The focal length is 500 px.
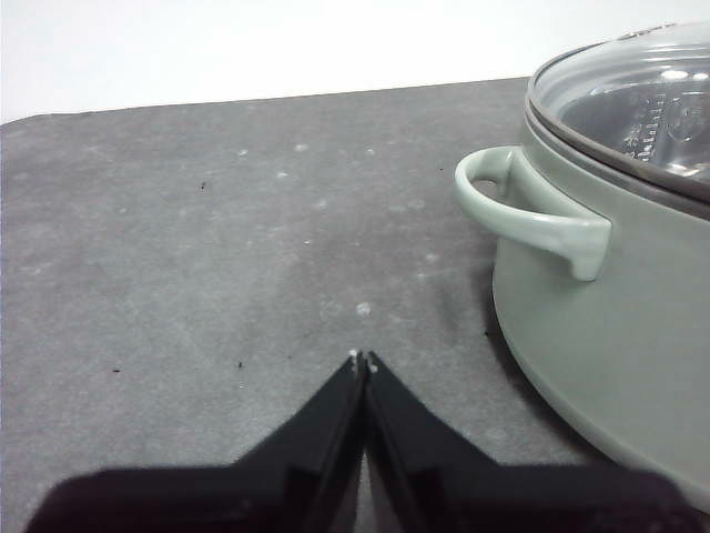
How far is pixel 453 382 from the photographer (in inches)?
11.00

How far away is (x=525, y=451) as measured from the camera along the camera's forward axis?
0.794 ft

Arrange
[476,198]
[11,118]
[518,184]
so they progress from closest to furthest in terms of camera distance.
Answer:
[476,198] < [518,184] < [11,118]

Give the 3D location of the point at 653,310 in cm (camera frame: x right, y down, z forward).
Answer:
(9.7, 1.4, 17.0)

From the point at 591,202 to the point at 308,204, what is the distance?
316 mm

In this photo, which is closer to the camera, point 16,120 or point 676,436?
point 676,436

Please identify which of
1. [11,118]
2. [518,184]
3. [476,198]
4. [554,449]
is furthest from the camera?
[11,118]

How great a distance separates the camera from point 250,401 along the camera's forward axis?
278 millimetres

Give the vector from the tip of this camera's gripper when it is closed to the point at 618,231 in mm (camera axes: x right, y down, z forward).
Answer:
(86, -39, 38)

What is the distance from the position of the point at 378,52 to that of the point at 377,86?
46 mm

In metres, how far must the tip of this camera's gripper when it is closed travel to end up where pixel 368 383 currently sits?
0.023

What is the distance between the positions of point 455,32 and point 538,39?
0.410ft

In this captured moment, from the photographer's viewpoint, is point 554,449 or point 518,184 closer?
point 518,184

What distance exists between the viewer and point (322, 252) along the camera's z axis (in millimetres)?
396

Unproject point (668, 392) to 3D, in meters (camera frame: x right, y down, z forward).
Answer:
(0.106, 0.043, 0.176)

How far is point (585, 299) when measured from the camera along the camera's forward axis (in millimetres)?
192

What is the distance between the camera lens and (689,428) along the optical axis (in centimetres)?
17.4

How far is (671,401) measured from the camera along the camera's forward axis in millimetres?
176

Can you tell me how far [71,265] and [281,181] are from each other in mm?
201

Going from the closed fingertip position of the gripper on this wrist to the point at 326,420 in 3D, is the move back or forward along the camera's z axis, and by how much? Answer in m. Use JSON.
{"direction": "back", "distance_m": 0.040}

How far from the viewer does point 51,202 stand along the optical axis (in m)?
0.500

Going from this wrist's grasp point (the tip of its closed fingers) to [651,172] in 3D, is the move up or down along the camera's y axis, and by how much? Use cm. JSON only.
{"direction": "up", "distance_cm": 5.6}

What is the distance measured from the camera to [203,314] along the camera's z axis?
34.2cm

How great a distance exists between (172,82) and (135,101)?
6.1 cm

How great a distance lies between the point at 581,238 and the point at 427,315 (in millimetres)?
161

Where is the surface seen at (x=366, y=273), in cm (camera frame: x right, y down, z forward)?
(0.2, 0.5, 36.8)

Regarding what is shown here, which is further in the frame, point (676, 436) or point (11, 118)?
point (11, 118)
